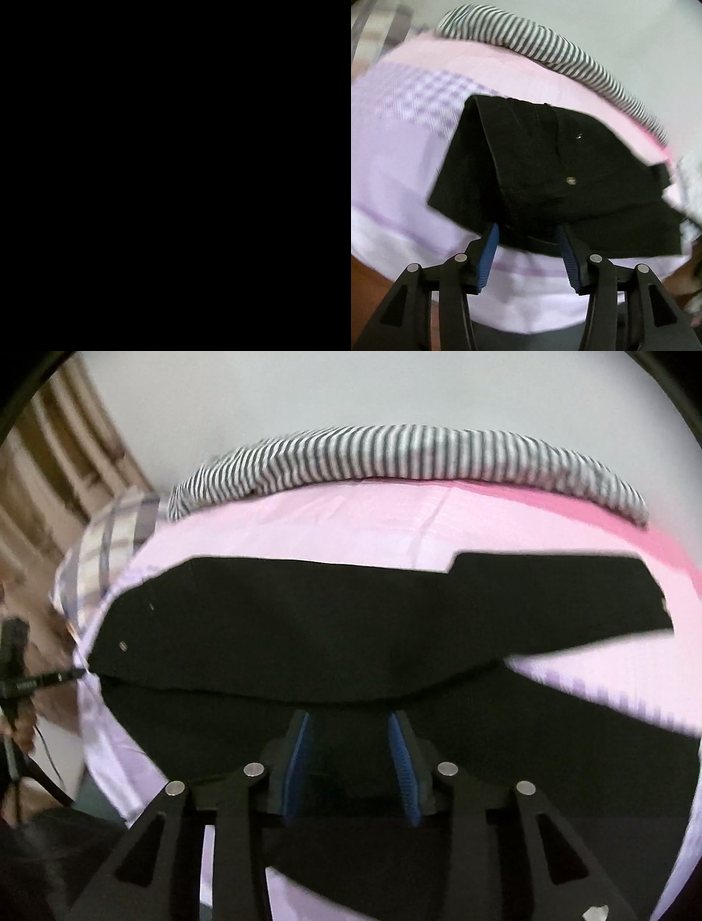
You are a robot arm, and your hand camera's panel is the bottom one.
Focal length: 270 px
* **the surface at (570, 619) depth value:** 168 millimetres
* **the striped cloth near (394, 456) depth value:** 308 millimetres
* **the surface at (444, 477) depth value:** 317 millimetres
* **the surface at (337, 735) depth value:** 169 millimetres
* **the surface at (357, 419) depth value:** 388 millimetres
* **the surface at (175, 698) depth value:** 223 millimetres
